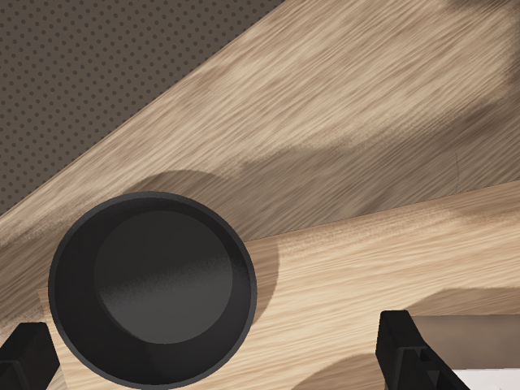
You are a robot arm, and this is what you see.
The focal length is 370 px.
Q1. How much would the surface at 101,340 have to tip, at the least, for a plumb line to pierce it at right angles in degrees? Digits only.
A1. 63

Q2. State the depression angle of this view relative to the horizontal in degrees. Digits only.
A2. 83

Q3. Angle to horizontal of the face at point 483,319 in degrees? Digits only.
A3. 90

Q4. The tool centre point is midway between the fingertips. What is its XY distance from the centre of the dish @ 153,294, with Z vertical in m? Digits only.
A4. 0.05

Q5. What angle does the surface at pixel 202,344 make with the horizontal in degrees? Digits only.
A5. 61

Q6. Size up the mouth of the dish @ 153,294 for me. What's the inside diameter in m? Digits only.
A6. 0.11

